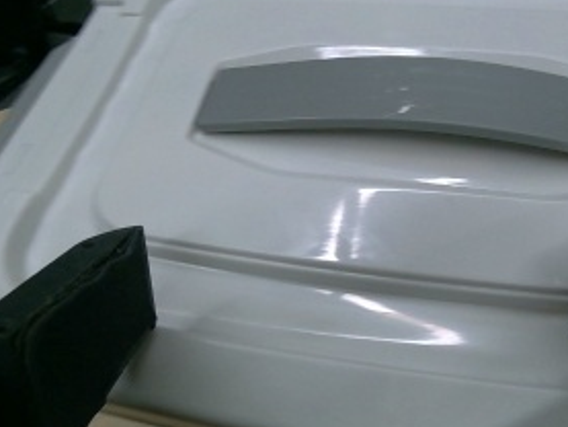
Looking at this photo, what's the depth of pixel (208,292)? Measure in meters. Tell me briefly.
Pixel (208,292) has a depth from the camera of 0.11 meters.
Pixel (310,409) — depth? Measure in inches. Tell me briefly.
The depth of pixel (310,409) is 3 inches.
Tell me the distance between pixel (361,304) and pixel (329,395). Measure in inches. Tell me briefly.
Taking depth into account, pixel (361,304) and pixel (329,395) are 1 inch apart.
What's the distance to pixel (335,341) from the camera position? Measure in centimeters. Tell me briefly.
Pixel (335,341) is at a depth of 10 centimeters.
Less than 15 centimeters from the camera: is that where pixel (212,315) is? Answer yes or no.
yes
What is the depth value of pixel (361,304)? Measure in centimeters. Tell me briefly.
The distance from the camera to pixel (361,304) is 10 centimeters.
